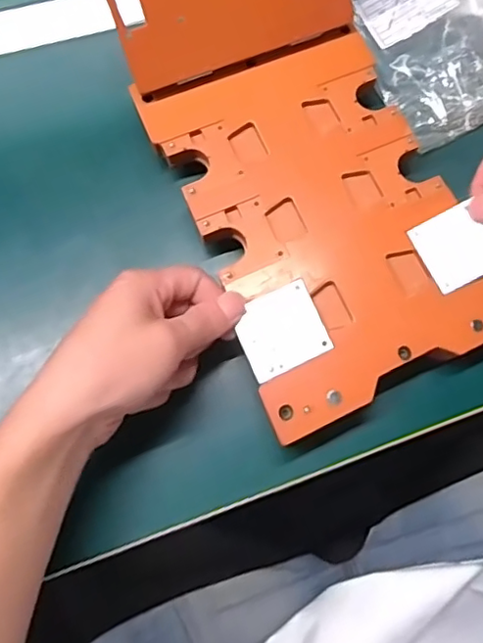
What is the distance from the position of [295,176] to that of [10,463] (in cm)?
21.5

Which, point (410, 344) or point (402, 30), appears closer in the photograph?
point (410, 344)

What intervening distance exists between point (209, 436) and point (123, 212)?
0.15 meters

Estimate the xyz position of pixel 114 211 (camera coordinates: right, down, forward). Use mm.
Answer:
(-86, -77, 390)

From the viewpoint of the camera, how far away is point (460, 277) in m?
0.34

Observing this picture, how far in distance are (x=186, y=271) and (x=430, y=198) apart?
160mm

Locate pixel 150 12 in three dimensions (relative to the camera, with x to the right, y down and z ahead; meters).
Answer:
(-0.056, -0.189, 0.323)

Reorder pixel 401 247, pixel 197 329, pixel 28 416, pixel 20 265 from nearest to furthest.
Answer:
pixel 28 416
pixel 197 329
pixel 401 247
pixel 20 265

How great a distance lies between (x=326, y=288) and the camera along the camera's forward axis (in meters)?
0.34

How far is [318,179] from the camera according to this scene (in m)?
0.35

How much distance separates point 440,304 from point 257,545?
37.0 cm

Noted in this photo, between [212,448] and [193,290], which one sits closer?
[193,290]

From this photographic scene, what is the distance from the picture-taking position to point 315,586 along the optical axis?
55.5 centimetres

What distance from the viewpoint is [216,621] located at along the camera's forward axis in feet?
1.75

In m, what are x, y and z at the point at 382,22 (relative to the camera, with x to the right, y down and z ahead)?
(0.110, -0.231, 0.398)

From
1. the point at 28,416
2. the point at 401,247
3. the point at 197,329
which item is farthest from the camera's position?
the point at 401,247

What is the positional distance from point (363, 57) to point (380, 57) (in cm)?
3.7

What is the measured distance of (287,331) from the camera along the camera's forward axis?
13.21 inches

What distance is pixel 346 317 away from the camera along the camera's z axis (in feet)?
1.11

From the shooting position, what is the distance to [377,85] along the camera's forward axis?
391 mm

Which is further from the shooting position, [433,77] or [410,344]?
[433,77]

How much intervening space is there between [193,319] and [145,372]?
3.8 centimetres

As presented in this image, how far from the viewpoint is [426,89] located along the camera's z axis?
0.39 m
